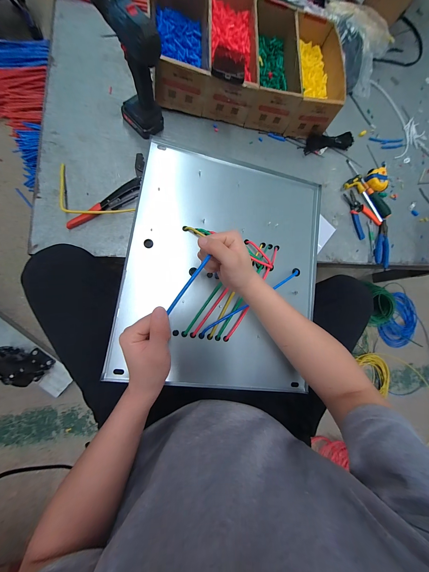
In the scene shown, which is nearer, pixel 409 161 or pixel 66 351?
pixel 66 351

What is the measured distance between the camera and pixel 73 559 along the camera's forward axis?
24.5 cm

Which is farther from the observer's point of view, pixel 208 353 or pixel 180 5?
pixel 180 5

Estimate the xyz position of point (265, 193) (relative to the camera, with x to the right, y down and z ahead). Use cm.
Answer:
(12.5, -22.5, 50.6)

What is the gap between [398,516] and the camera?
213 millimetres

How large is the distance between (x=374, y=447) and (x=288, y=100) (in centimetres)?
75.6

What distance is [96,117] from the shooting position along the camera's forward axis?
1.761 feet

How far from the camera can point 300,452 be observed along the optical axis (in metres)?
0.37

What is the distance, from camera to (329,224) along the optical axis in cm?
63.5

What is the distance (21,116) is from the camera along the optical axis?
85.9 cm

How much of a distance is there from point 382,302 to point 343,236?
67.7 centimetres

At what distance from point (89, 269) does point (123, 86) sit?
52.1 cm

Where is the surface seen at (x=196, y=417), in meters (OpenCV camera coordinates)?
(-0.034, 0.245, 0.388)

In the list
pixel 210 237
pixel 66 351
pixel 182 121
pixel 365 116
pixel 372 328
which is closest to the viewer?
pixel 210 237

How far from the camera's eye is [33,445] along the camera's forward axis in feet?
2.41

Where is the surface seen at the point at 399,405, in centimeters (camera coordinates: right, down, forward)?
(103.5, 67.1, 116.8)

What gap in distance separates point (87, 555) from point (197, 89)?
0.87 m

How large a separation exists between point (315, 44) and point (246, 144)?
411 mm

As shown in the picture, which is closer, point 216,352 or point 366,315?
point 216,352

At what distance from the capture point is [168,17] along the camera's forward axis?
57.6 cm

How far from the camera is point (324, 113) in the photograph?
1.964 ft

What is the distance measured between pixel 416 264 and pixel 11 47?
5.957 feet

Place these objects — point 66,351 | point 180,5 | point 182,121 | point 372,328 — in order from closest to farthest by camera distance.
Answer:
point 66,351, point 182,121, point 180,5, point 372,328
